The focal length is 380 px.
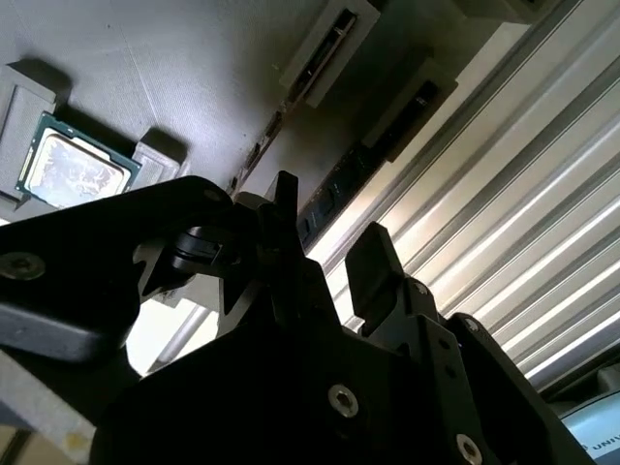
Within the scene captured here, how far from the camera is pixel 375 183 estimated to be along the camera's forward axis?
0.583 ft

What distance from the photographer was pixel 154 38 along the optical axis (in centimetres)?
13.4

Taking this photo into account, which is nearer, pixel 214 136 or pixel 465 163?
pixel 214 136

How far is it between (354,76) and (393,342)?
0.100m

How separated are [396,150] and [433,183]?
2.02 inches

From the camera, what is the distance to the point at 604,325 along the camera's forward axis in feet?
0.804

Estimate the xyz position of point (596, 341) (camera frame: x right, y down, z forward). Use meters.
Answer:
(0.191, 0.073, 0.252)

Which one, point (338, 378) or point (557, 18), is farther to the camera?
point (557, 18)

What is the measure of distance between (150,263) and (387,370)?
0.057 m

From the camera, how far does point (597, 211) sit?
0.196 metres

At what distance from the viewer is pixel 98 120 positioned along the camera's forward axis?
14.7 cm

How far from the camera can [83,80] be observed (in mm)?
139

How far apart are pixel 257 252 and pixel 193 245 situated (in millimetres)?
16

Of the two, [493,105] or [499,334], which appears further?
[499,334]

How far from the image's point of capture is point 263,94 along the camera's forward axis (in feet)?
0.481

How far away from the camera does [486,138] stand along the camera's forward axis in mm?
170

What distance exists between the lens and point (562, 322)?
0.240m

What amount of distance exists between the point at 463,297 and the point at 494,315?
0.089ft

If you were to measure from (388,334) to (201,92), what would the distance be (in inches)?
4.32

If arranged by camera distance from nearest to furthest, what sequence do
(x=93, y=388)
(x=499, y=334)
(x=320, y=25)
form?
(x=93, y=388) < (x=320, y=25) < (x=499, y=334)

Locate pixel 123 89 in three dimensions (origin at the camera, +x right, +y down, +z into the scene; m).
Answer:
(-0.069, -0.053, 0.142)

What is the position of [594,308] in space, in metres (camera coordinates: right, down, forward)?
(0.177, 0.048, 0.235)

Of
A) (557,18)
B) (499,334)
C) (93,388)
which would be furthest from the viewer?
(499,334)
